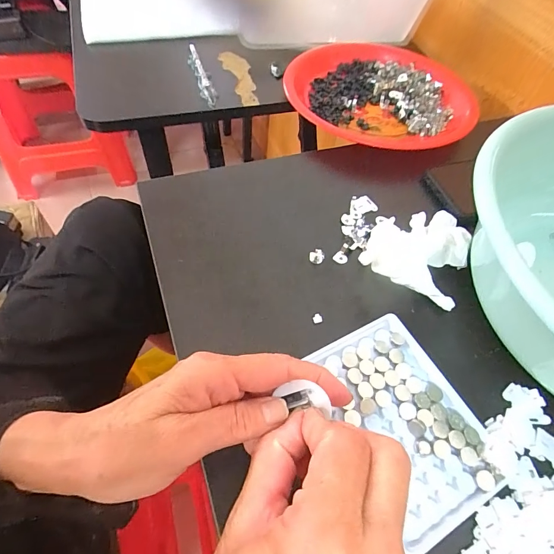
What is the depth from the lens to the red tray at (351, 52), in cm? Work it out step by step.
Edge pixels: (282, 79), (480, 113)
Physical size parallel to the image plane ~ 25.2 cm
Size in the image = sqrt((480 - 282)**2 + (113 - 79)**2) = 201 px
Focal length ~ 360 px
Depth = focal length * physical size / size in the image = 360 * 25.2 / 201 = 45.1 cm
